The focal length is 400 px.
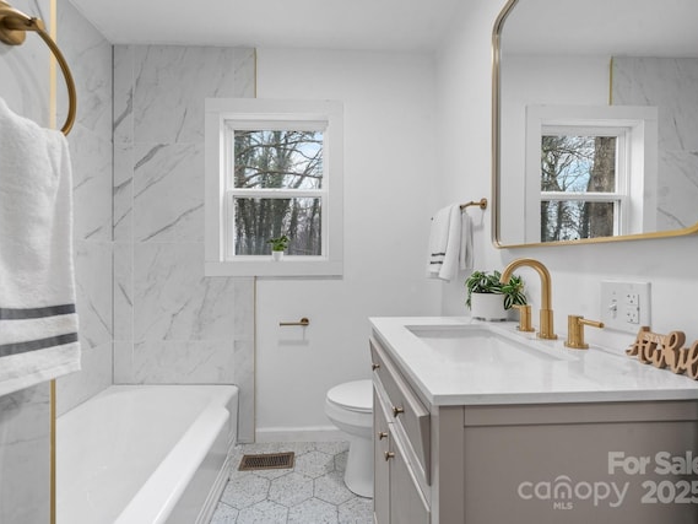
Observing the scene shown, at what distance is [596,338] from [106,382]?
8.17 ft

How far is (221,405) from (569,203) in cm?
185

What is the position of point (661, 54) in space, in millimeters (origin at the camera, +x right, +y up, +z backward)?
(691, 458, -890)

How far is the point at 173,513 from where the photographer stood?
4.08ft

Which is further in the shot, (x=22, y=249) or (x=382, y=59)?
(x=382, y=59)

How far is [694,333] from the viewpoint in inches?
31.5

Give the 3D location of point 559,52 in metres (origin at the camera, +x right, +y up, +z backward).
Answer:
(0.64, 0.64, -1.22)

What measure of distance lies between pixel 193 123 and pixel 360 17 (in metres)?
1.13

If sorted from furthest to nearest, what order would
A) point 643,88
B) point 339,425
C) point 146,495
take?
point 339,425
point 146,495
point 643,88

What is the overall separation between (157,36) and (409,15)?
1.43m

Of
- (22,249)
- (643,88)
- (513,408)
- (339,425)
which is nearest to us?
(22,249)

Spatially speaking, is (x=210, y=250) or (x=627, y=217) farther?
(x=210, y=250)

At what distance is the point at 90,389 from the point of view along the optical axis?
2179mm

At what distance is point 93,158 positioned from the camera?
7.11 ft

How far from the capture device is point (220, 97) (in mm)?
2378

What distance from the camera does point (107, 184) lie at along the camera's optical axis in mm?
2312

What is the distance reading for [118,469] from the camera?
1923 mm

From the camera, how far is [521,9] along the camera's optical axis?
1.42 m

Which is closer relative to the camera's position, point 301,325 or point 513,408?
point 513,408

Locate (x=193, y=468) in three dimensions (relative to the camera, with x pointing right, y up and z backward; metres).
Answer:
(-0.58, -0.76, -1.46)

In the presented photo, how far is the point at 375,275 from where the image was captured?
2.46 meters

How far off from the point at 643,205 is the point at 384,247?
160 cm

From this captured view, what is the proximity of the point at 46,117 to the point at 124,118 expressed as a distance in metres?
2.03
